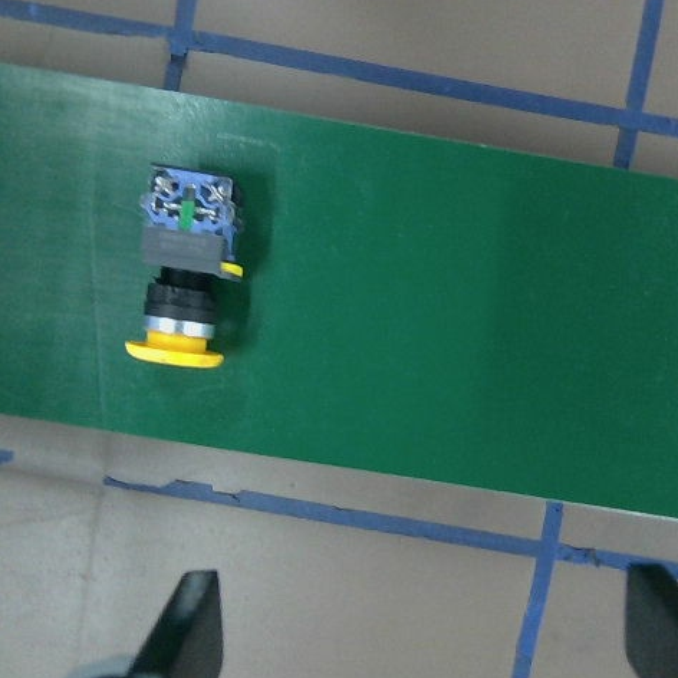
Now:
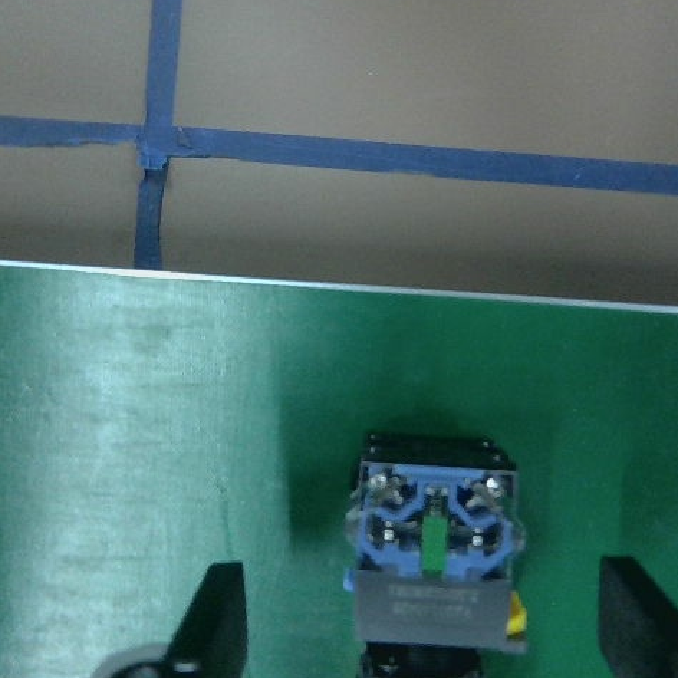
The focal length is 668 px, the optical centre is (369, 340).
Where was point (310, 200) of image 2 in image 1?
[276, 87]
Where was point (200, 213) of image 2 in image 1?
[204, 87]
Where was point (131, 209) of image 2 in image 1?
[160, 80]
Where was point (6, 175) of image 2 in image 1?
[80, 50]
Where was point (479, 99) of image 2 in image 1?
[389, 34]
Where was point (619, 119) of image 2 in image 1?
[476, 56]
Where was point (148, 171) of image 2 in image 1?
[173, 56]
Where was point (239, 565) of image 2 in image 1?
on the gripper
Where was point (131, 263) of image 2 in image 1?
hidden
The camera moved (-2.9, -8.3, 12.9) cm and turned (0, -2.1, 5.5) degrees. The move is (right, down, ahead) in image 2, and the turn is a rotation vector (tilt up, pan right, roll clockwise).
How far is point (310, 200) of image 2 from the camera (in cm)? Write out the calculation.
Match in image 1: (276, 87)
Lens distortion: small
With the camera's turn undone = (276, 87) rotated by (0, 2.1, -5.5) degrees = (277, 97)
Shift in y = 97 - 200 = -103 px
Pixels from centre = 97 - 340 = -243 px
Depth = (focal length * move down - pixels from centre * move ahead) / shift = (668 * (-8.3) - (-243) * 12.9) / (-103) = (-5544.4 - (-3134.7)) / (-103) = -2409.7 / (-103) = 23.4 cm
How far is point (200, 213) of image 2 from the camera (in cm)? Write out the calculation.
Match in image 1: (204, 87)
Lens distortion: small
With the camera's turn undone = (204, 87) rotated by (0, 2.1, -5.5) degrees = (207, 105)
Shift in y = 105 - 213 = -108 px
Pixels from centre = 105 - 340 = -235 px
Depth = (focal length * move down - pixels from centre * move ahead) / shift = (668 * (-8.3) - (-235) * 12.9) / (-108) = (-5544.4 - (-3031.5)) / (-108) = -2512.9 / (-108) = 23.3 cm
